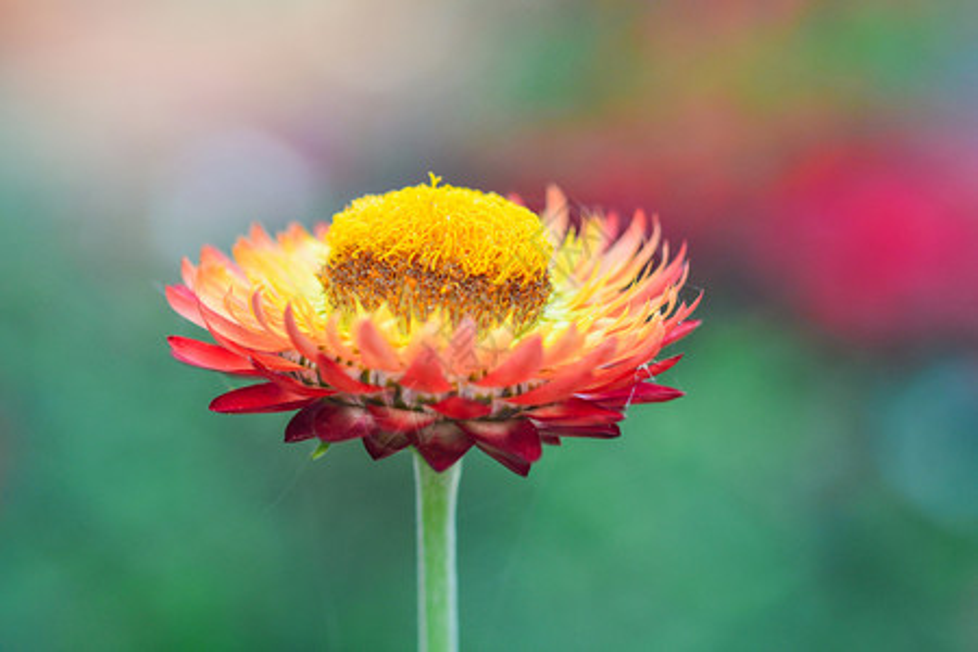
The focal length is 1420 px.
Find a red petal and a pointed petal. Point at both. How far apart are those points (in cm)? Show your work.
Red petal: at (568, 377), depth ≈ 12.6 cm
Pointed petal: at (259, 400), depth ≈ 13.2 cm
Difference in the image plane ≈ 2.9 cm
Depth difference = 13.2 − 12.6 = 0.6 cm
Distance = √(difference in the image plane² + depth difference²) = √(2.9² + 0.6²) = 3.0 cm
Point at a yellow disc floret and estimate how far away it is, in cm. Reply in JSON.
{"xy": [440, 255], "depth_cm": 14.1}
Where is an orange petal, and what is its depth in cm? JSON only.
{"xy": [209, 357], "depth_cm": 13.8}
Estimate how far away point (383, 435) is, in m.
0.130
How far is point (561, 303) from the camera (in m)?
0.158
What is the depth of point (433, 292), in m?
0.141
